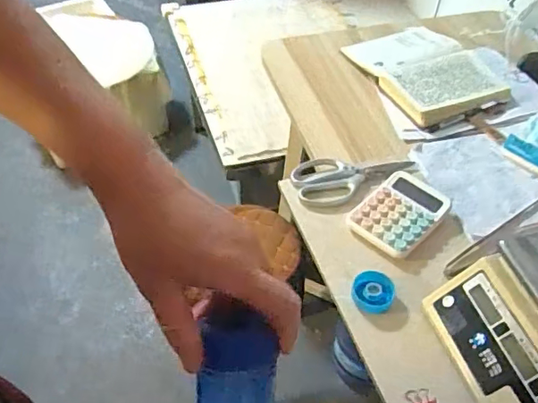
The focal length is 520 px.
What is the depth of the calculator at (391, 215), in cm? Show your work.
Opposite edges: (369, 245), (429, 185)
Physical size ~ 12.8 cm
Size in pixels = sqrt((429 - 369)**2 + (245 - 185)**2) = 85 px
Distance = focal length * physical size / size in pixels = 520 * 12.8 / 85 = 78.3 cm
